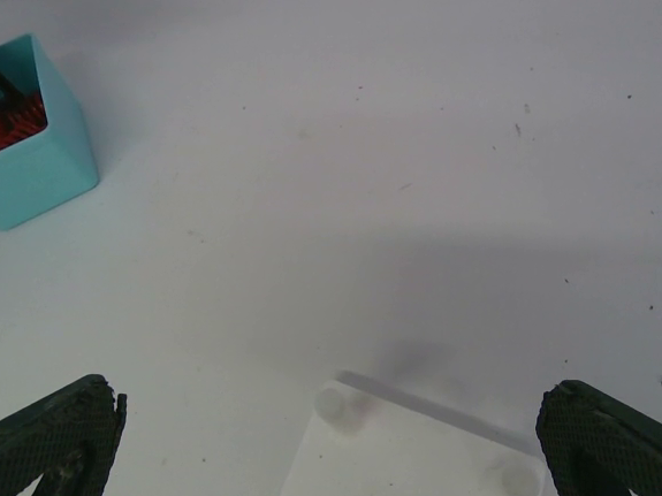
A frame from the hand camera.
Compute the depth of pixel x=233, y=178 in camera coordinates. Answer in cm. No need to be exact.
37
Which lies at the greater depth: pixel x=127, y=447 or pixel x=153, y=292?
pixel x=153, y=292
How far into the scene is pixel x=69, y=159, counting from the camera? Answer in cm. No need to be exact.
35
